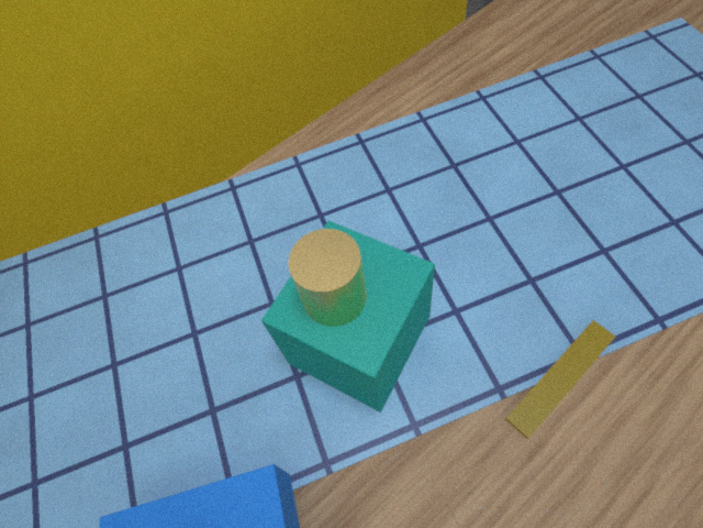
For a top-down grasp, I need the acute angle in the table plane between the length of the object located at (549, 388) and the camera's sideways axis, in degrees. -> 43 deg
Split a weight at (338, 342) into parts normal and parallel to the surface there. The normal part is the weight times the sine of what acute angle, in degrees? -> 90 deg
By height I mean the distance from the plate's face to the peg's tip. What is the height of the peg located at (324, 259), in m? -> 0.042 metres
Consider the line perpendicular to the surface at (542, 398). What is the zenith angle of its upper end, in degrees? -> 0 deg
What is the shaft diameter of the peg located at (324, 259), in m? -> 0.035 metres
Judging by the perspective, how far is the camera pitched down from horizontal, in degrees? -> 60 deg
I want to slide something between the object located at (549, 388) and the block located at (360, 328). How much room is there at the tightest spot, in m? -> 0.070 metres
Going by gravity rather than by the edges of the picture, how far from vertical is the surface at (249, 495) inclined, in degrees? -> 90 deg
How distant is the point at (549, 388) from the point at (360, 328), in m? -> 0.134 metres
